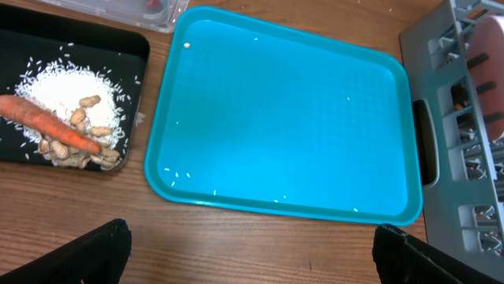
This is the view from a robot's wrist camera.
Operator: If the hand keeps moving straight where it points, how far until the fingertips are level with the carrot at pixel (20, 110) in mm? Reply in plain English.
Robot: 191 mm in the pointing direction.
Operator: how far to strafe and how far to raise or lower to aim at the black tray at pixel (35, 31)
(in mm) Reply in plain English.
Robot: Roughly 281 mm to the left and 57 mm up.
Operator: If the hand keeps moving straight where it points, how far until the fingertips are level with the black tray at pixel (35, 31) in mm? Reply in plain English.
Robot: Close to 286 mm.
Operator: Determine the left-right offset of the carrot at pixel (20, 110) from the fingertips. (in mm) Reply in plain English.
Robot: That's 253 mm to the left.
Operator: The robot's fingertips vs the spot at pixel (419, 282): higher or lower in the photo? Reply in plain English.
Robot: In the photo, the robot's fingertips appear higher than the spot at pixel (419, 282).
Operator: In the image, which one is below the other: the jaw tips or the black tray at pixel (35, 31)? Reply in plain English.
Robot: The jaw tips appear below the black tray at pixel (35, 31) in the image.
